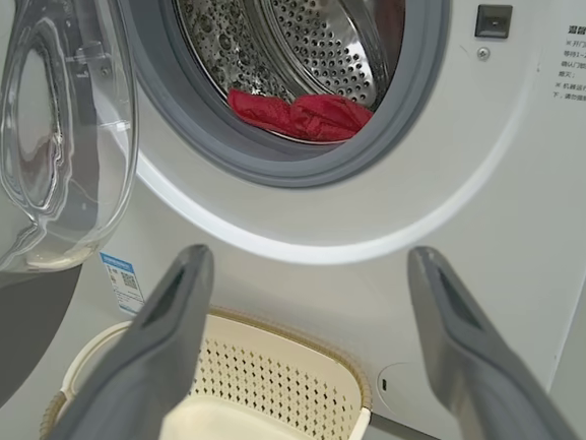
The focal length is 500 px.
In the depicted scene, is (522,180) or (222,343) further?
(222,343)

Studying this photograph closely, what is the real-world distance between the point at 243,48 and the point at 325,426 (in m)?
0.519

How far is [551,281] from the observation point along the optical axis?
371 mm

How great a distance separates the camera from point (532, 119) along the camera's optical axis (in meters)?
0.318

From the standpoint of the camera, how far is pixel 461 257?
1.301ft

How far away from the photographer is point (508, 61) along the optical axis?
322 mm

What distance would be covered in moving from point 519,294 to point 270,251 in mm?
231

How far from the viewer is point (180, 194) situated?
21.32 inches

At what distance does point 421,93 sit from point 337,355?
25.9 centimetres

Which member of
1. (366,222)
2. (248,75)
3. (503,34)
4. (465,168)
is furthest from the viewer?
(248,75)

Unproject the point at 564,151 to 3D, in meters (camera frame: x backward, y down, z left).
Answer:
(-0.319, -0.044, -0.173)

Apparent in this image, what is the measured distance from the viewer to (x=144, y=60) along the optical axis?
0.472 meters

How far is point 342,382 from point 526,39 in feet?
1.103

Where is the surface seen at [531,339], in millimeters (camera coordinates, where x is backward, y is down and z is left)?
(-406, 96, -192)

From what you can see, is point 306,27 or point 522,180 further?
point 306,27

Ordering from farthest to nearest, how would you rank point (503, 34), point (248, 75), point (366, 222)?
point (248, 75) → point (366, 222) → point (503, 34)

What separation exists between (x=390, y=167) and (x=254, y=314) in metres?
0.246

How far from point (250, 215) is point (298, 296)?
0.095 m

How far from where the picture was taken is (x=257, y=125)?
533 mm

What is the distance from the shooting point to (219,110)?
0.520 meters

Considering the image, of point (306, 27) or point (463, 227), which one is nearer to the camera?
point (463, 227)

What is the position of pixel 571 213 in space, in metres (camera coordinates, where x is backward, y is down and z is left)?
(-0.338, -0.004, -0.188)

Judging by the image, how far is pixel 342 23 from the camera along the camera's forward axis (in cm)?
72.6
